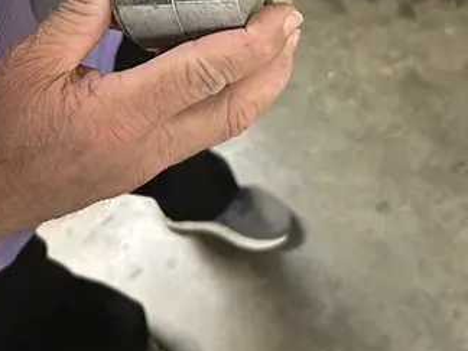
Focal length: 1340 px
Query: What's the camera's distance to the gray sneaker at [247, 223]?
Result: 6.0 ft
